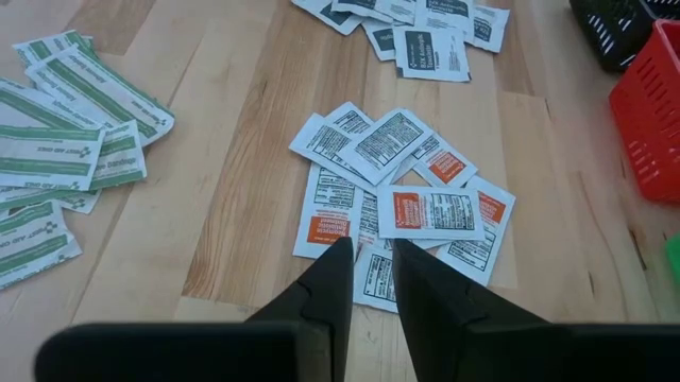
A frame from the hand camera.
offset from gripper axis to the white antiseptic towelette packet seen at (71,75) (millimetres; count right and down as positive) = -173, -48
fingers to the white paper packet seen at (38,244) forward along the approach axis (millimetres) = 52
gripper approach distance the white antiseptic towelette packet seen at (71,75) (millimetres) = 123
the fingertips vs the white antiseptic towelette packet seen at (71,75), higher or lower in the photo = lower
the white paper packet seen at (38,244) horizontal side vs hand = left
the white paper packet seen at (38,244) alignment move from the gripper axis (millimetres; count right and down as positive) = -158, 28
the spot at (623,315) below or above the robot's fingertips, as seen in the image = below
